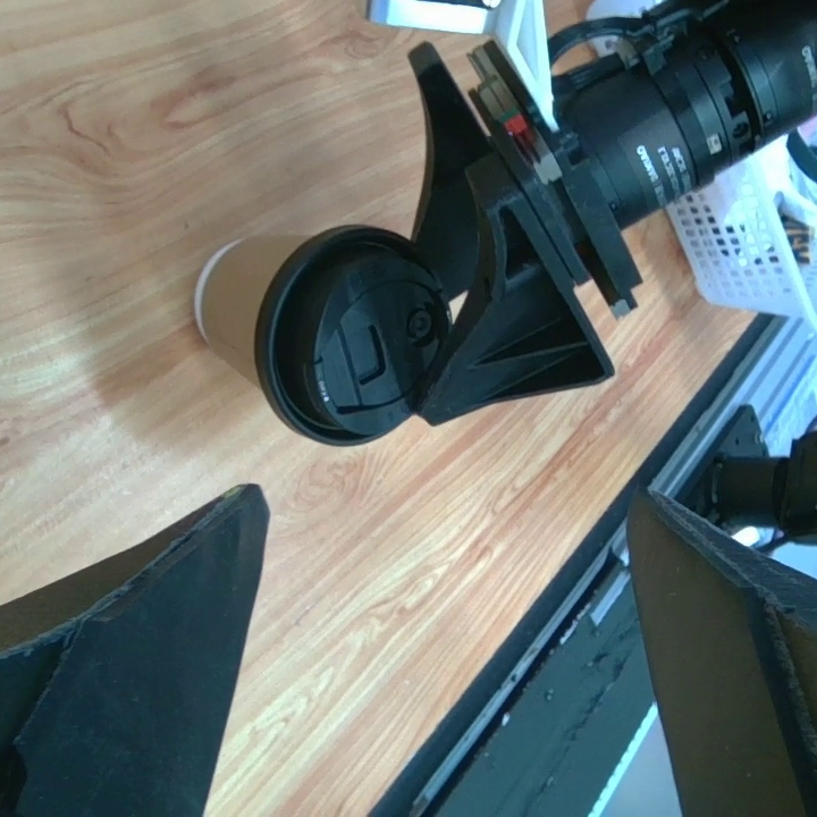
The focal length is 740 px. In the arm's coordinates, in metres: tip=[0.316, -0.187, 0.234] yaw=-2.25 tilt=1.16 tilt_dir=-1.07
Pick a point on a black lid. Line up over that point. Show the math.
Black lid: pixel (355, 310)
Going straight down, the gripper lands at: (106, 508)
Error right in the picture: about 0.049 m
Error up in the picture: about 0.073 m
Picture right, in the arm's axes = (cos(yaw), sin(yaw)) = (cos(-2.25), sin(-2.25)) = (-0.628, -0.778)
Picture up, in the arm's axes = (-sin(yaw), cos(yaw)) = (0.778, -0.628)
Move = error right * picture right + error up * picture up = 0.049 * (-0.628, -0.778) + 0.073 * (0.778, -0.628) = (0.026, -0.084) m
Target = tip + move = (0.316, -0.187) + (0.026, -0.084) = (0.342, -0.271) m
Distance to move = sqrt(0.026^2 + (-0.084)^2) = 0.088 m
Lined up to begin with (within 0.02 m)? 0.088 >= 0.02, so no
